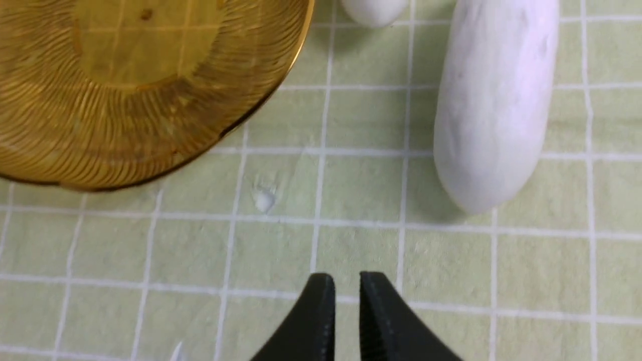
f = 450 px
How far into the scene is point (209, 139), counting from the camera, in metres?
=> 0.256 meters
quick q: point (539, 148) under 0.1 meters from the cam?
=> no
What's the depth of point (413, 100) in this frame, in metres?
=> 0.272 meters
